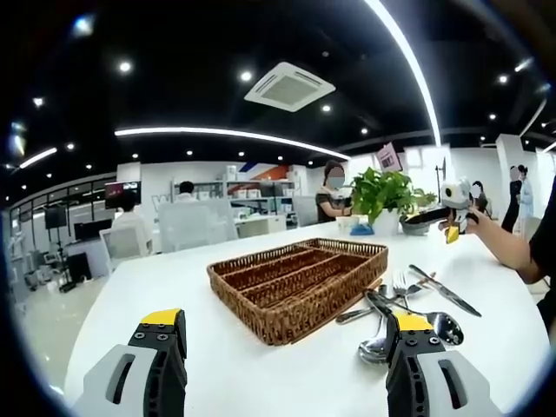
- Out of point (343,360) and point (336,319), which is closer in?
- Point (343,360).
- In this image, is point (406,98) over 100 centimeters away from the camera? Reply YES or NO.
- YES.
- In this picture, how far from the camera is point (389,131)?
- 340 centimeters.
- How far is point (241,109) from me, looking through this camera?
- 252 centimeters.
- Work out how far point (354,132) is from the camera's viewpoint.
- 364 centimeters.
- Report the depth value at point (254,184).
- 429 centimeters.
